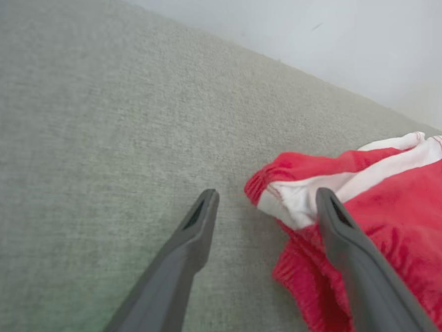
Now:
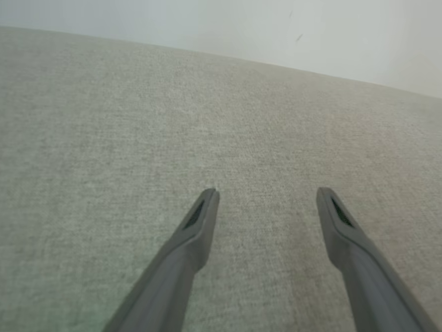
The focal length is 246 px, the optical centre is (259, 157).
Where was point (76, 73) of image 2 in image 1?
[52, 88]
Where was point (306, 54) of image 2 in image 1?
[325, 48]
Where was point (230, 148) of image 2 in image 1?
[242, 248]
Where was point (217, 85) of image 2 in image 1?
[234, 125]
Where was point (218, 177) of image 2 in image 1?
[225, 304]
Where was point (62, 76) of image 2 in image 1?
[32, 94]
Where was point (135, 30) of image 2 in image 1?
out of view
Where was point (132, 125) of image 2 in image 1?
[124, 207]
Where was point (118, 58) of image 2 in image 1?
[112, 59]
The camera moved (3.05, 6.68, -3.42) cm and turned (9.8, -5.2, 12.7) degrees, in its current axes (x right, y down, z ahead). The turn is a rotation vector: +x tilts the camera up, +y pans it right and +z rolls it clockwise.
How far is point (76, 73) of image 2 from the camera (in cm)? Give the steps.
In image 1: (52, 88)
Lens distortion: too large to triangulate
Depth by eye ≈ 16.5 cm
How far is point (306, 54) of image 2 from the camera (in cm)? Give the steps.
In image 1: (325, 48)
Lens distortion: small
Corrected for the turn = (325, 48) rotated by (-9.8, 5.2, -12.7) degrees = (324, 80)
Disparity in y = 80 - 54 = 26 px
Pixels from centre = 80 - 157 = -77 px
Depth = (focal length · move down - pixels from centre · move ahead) / disparity = (246 · 6.68 - (-77) · (-3.42)) / 26 = (1643.28 - 263.34) / 26 = 1379.94 / 26 = 53.1 cm
